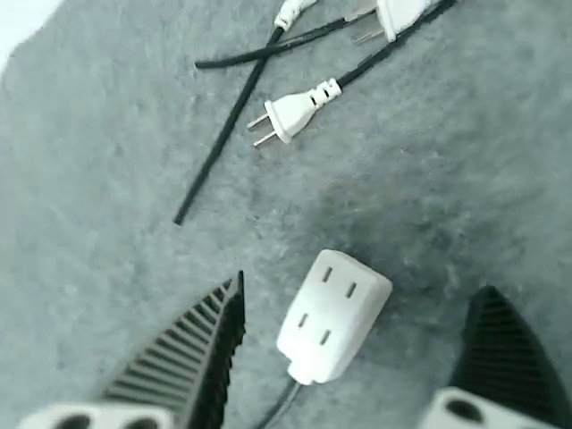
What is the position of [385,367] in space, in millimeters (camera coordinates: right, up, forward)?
(43, -64, 171)

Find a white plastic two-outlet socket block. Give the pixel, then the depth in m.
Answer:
(332, 313), 0.164 m

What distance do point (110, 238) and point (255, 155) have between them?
0.383 ft

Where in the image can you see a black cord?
(365,66)

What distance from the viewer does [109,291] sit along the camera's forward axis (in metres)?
0.257

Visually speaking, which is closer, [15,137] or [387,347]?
[387,347]

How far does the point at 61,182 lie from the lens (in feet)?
1.015

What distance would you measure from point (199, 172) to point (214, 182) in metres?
0.014

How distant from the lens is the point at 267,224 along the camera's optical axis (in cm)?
21.5

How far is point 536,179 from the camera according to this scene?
16.3cm

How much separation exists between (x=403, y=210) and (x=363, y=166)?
0.100ft

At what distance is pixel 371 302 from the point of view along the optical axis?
0.528 feet

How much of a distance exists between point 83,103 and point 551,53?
1.031 ft

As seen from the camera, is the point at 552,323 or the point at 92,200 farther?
the point at 92,200

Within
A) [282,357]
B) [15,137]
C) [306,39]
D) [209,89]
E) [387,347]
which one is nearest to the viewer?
[387,347]

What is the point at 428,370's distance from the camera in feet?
0.534

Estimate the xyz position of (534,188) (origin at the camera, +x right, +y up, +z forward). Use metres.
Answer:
(0.100, 0.011, 0.163)

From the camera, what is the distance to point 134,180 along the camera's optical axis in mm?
273

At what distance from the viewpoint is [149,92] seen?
28.9 centimetres
